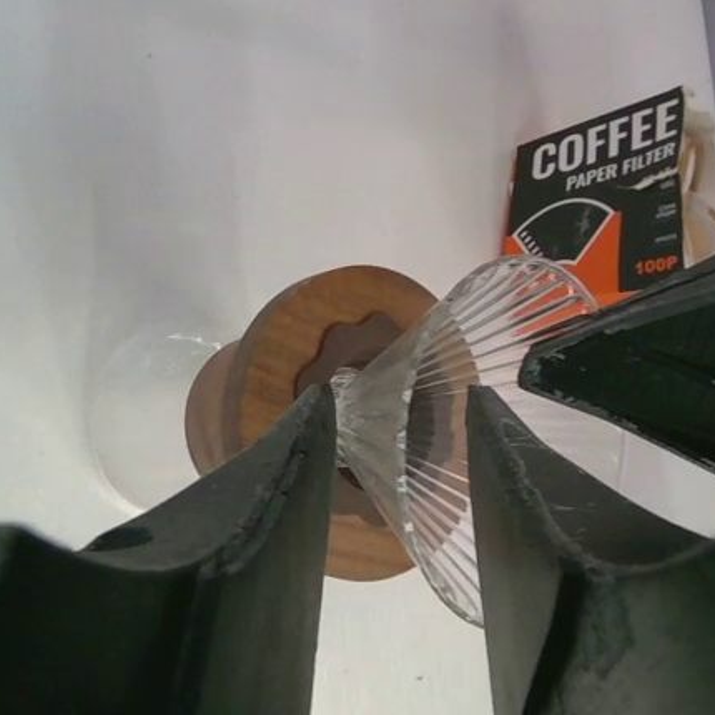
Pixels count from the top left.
- required lateral move for the round wooden collar at <338, 316>: left
- the round wooden collar at <338, 316> camera distance: 21.9 cm
